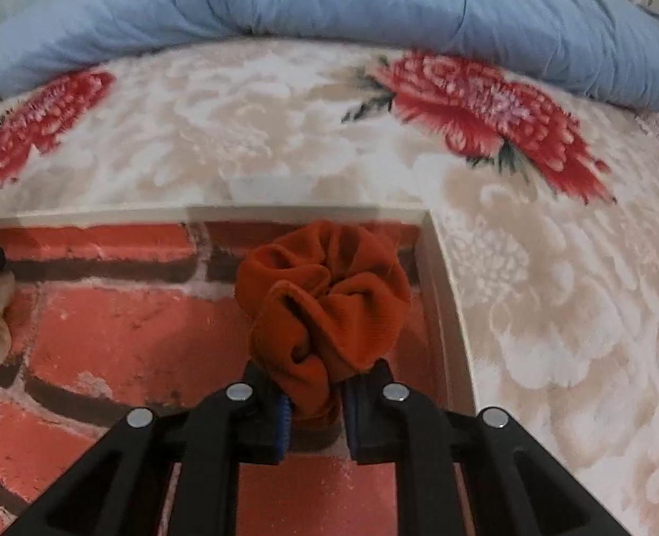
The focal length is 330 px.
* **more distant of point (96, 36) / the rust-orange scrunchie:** Point (96, 36).
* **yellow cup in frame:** No.
